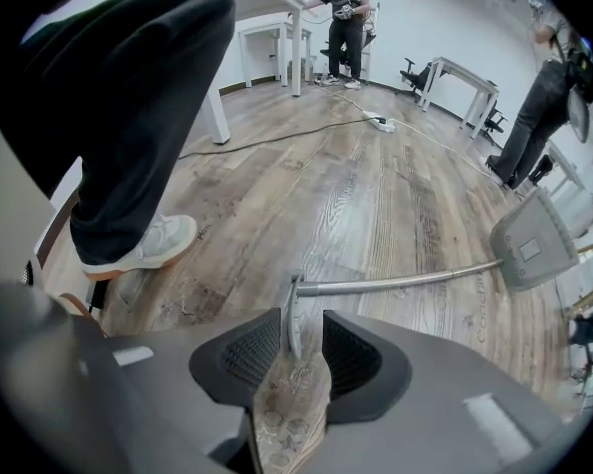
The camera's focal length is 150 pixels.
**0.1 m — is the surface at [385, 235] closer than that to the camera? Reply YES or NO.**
NO

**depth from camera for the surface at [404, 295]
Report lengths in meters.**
~0.212 m

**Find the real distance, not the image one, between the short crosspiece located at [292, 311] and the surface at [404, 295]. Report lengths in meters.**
~0.189 m

